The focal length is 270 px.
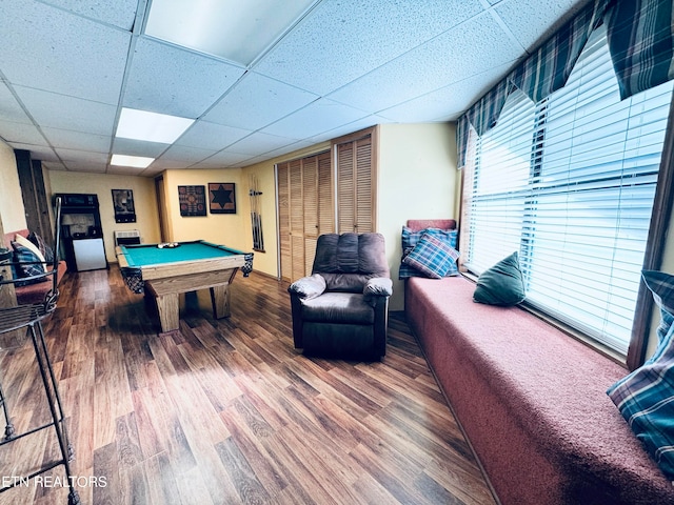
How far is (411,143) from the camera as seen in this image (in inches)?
116

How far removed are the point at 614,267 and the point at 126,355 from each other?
347cm

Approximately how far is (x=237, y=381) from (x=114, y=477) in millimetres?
803

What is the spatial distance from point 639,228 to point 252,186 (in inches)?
212

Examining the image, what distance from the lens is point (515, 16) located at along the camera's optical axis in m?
1.32

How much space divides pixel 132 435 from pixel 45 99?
2.57m

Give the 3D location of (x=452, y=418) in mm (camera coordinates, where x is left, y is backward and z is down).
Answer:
(-704, -1629, 1013)

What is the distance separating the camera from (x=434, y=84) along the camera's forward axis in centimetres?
200

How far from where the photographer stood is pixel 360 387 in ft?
6.28

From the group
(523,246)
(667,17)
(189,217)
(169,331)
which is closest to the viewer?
(667,17)

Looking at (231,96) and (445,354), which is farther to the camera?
(231,96)

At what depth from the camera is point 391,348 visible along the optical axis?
2438mm

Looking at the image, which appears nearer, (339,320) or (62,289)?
(339,320)

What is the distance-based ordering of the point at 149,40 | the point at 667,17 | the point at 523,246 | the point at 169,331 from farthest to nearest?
the point at 169,331
the point at 523,246
the point at 149,40
the point at 667,17

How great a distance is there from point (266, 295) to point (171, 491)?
9.66ft

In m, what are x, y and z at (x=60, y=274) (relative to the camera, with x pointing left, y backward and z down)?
(3.92, -3.79, 0.31)

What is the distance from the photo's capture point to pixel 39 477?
1.29m

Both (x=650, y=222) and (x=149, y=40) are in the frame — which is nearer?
(x=650, y=222)

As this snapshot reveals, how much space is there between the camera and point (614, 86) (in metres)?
1.26

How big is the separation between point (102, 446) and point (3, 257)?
1.86 m

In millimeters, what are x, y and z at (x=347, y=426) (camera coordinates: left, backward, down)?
(-59, -1574, 1029)

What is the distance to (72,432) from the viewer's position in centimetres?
152

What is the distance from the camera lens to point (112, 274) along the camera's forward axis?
5.55m
